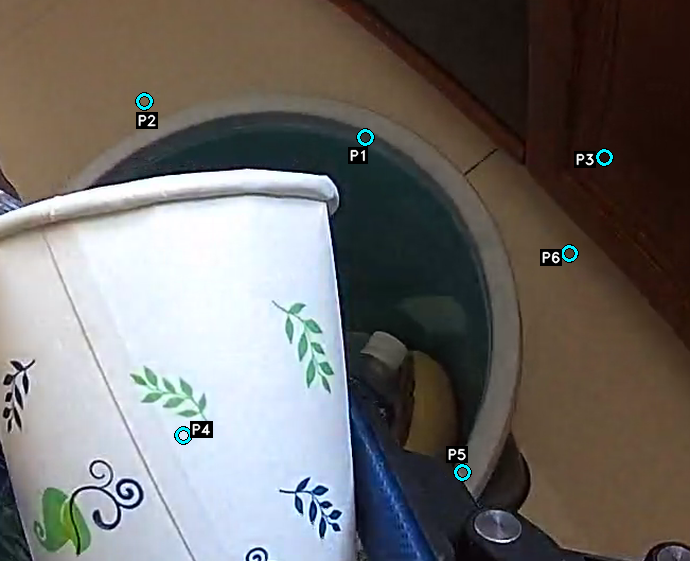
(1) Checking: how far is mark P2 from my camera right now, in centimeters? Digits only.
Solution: 90.9
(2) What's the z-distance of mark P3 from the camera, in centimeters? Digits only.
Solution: 50.6
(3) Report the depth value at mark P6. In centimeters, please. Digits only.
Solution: 68.0
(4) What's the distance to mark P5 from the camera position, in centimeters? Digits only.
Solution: 21.1
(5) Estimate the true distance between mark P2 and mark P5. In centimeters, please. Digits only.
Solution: 84.1
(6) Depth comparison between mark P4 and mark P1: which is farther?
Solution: mark P1
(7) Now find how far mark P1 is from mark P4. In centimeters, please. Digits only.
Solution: 21.6
